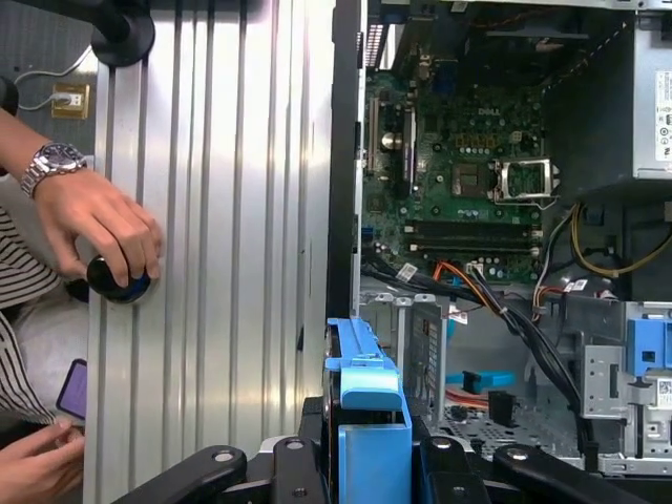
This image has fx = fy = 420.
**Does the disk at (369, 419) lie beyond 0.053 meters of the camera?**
yep

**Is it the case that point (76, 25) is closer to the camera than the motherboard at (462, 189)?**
nope

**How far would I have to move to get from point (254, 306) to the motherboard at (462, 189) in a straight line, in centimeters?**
28.2

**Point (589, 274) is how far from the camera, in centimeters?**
45.8

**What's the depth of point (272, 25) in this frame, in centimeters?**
51.5

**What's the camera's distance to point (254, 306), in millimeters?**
503

